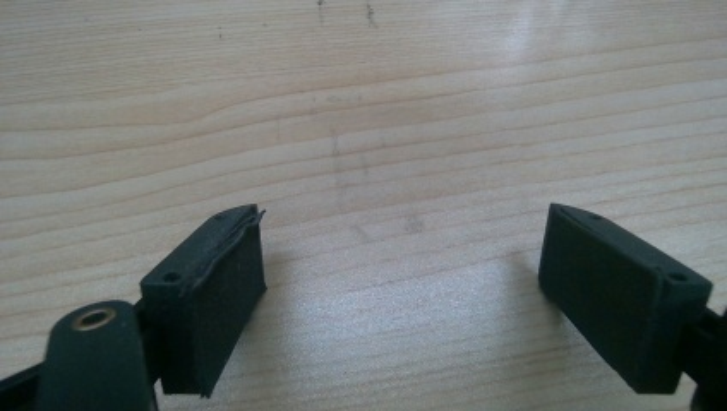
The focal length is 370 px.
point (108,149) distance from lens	13.2 cm
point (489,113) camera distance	13.7 cm
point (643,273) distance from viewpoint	6.4 cm
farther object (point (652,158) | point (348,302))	Point (652,158)
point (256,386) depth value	9.6 cm
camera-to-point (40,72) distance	15.0 cm
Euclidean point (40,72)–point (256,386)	15.4 cm
